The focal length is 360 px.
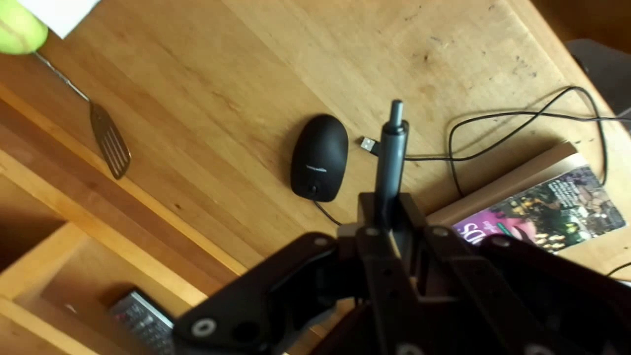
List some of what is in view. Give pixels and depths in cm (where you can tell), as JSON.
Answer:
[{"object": "slim dark grey pen", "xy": [391, 162], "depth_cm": 15.7}, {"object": "black mouse", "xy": [320, 158], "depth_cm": 38.1}, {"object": "cable", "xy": [522, 114]}]

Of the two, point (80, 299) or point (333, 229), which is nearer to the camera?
point (80, 299)

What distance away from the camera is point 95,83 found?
0.416m

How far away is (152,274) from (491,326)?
0.319m

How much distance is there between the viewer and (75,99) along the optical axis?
433 millimetres

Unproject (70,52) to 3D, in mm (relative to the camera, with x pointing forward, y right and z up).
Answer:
(401, -274, 140)

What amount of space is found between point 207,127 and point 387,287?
37.0 cm

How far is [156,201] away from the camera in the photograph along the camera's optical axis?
49.7 cm

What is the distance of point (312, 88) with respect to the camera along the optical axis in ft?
1.223

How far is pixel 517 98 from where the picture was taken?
0.342 metres

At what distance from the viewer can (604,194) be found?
0.334 m

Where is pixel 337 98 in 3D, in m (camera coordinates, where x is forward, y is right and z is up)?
(0.375, 0.020, 0.083)

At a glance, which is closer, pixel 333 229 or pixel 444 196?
pixel 444 196

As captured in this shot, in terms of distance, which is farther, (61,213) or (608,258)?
(608,258)

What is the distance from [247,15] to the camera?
13.65 inches

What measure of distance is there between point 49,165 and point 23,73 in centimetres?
11.2

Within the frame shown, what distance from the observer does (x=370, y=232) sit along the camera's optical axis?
0.416 feet

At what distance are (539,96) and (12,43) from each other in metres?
0.508
